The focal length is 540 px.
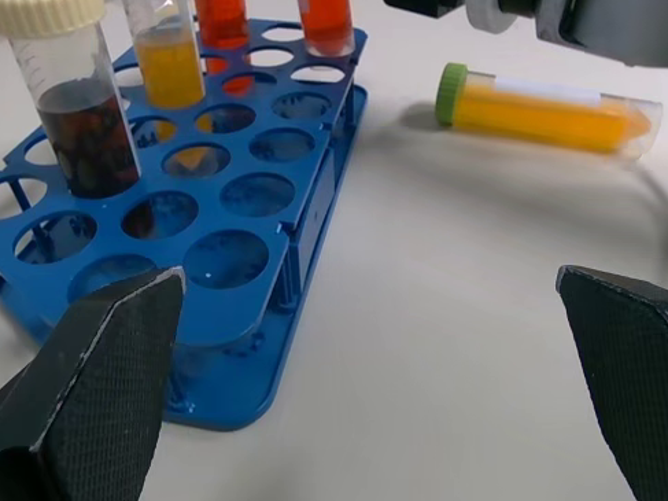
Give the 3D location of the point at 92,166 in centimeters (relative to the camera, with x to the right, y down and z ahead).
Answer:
(-8.9, -3.1, 19.8)

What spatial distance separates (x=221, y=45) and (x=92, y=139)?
146mm

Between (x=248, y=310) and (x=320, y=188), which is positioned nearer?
(x=248, y=310)

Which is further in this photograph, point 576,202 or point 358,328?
point 576,202

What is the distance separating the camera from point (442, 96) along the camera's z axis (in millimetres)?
313

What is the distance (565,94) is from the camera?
0.996ft

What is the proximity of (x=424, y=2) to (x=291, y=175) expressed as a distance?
10.1 centimetres

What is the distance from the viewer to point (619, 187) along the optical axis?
0.282 m

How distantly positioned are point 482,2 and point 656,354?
0.597 ft

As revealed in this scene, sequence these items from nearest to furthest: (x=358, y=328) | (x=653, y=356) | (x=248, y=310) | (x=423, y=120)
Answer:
(x=653, y=356) < (x=248, y=310) < (x=358, y=328) < (x=423, y=120)

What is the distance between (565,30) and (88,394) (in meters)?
0.217

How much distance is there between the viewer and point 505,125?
0.316 m

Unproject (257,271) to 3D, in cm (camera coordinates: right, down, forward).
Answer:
(-2.6, 0.7, 18.6)

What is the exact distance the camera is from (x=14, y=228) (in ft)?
0.633

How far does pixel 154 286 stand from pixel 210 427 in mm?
108

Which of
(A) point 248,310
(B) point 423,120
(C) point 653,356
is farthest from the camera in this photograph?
(B) point 423,120

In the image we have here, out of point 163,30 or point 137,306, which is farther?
point 163,30

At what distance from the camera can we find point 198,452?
17.6 cm

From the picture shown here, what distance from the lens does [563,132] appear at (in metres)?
0.307

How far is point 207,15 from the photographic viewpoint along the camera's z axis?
302 millimetres

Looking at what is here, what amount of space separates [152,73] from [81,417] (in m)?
0.218

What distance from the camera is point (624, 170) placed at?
293 mm

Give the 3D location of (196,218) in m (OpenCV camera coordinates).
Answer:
(-0.049, -0.012, 0.196)
